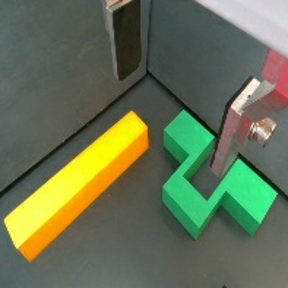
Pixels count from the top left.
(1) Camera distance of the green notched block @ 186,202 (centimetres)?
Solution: around 28.2 cm
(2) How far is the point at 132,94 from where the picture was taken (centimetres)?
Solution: around 42.5 cm
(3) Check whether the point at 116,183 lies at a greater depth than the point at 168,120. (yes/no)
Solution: no
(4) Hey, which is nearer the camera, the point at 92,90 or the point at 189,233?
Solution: the point at 189,233
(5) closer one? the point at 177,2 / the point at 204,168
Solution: the point at 204,168
